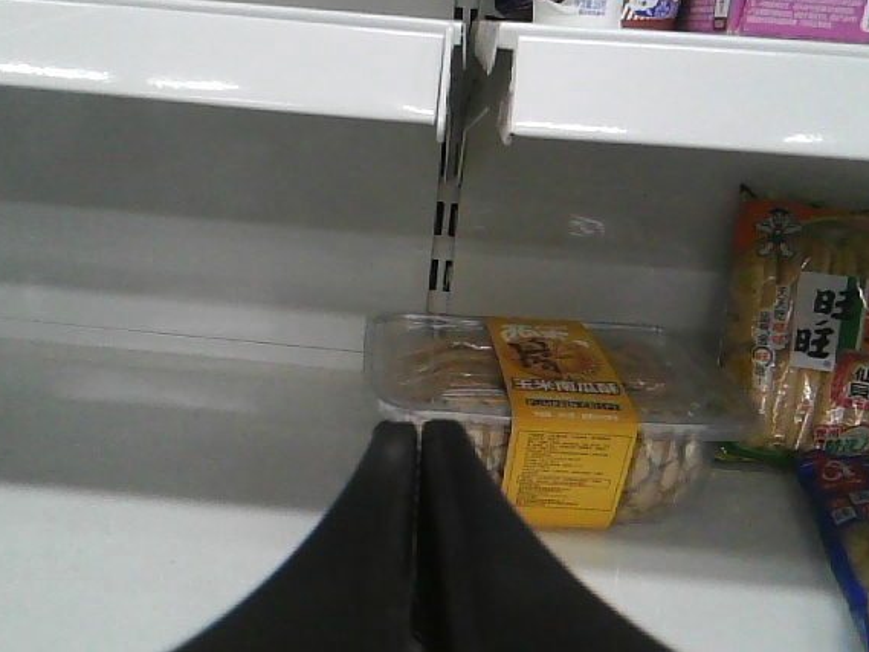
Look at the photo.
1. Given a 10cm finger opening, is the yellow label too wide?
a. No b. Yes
a.
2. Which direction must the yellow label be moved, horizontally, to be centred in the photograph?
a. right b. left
b.
